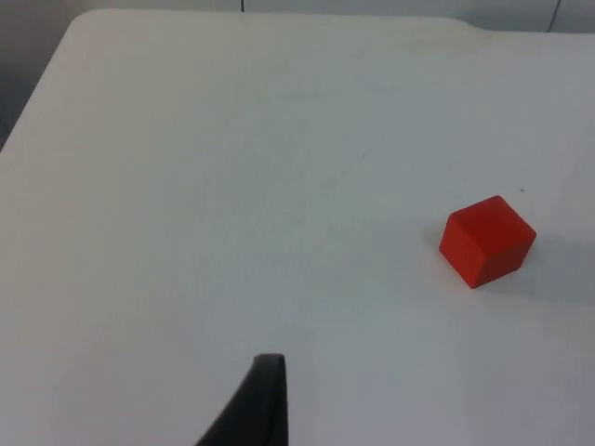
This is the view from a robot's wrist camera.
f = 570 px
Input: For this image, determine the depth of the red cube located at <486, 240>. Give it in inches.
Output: 17.5 inches.
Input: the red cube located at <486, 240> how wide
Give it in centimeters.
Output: It measures about 6.6 centimeters.
